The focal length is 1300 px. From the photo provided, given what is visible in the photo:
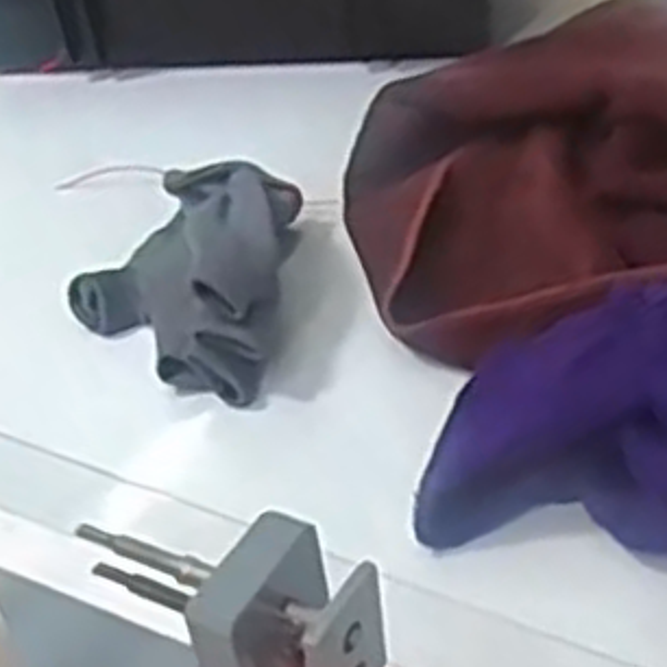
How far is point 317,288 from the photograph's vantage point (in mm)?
546

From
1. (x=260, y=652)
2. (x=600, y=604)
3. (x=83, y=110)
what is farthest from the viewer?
(x=83, y=110)

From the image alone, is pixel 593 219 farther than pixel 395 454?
Yes

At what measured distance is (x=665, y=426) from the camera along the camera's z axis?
0.391 meters

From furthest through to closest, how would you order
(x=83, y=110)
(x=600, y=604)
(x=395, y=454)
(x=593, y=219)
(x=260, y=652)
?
(x=83, y=110) → (x=593, y=219) → (x=395, y=454) → (x=600, y=604) → (x=260, y=652)

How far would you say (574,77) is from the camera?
54.2 cm

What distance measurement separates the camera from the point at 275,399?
494 mm

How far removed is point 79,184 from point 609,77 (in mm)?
254

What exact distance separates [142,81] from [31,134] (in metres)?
0.065

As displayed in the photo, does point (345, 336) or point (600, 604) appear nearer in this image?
point (600, 604)

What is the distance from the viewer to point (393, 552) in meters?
0.424

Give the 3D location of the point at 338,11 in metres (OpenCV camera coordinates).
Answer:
(0.003, -0.163, 0.666)

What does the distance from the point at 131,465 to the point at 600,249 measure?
0.647 ft

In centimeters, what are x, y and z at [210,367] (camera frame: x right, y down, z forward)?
(-4.5, 1.3, 48.5)

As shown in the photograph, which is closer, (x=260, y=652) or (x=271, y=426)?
(x=260, y=652)

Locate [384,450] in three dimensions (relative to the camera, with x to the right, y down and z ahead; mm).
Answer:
(19, 42, 465)

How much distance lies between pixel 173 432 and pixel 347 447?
6.7 cm

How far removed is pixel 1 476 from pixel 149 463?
51 mm

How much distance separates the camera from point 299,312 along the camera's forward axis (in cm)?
53.4

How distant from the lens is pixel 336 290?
1.776 feet

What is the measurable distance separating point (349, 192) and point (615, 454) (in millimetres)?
220

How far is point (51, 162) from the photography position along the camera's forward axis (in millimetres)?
647

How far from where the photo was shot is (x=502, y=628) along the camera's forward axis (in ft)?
1.310
